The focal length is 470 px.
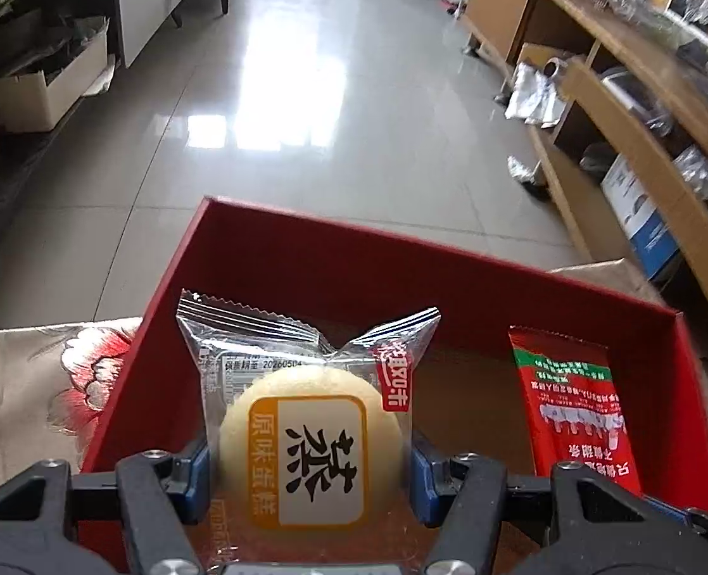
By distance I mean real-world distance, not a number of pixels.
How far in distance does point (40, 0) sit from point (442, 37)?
132.2 centimetres

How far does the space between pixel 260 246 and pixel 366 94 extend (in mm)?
931

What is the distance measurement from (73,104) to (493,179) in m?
0.78

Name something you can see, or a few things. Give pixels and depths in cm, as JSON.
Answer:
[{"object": "glossy tiled floor", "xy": [281, 92], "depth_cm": 99.4}, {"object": "wrapped steamed cake", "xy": [307, 441], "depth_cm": 10.7}, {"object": "beige embroidered cloth", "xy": [10, 389], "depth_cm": 20.1}]

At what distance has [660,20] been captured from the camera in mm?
731

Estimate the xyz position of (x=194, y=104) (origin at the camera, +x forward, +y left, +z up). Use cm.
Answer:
(90.6, 32.8, 39.4)

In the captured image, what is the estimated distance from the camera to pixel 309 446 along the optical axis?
0.11 metres

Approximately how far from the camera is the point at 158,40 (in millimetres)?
1116

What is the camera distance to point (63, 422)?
0.652ft

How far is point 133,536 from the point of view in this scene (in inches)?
2.46

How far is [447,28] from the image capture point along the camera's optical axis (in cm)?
157.9

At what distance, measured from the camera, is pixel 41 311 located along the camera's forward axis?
52.6 cm

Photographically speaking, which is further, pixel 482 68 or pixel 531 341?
pixel 482 68

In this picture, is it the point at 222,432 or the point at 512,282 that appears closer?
the point at 222,432

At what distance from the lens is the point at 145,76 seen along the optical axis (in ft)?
3.16

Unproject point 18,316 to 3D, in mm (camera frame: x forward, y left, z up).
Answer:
(512, 444, -32)

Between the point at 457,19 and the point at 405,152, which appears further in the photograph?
the point at 457,19

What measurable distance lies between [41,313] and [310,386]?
57.5 centimetres
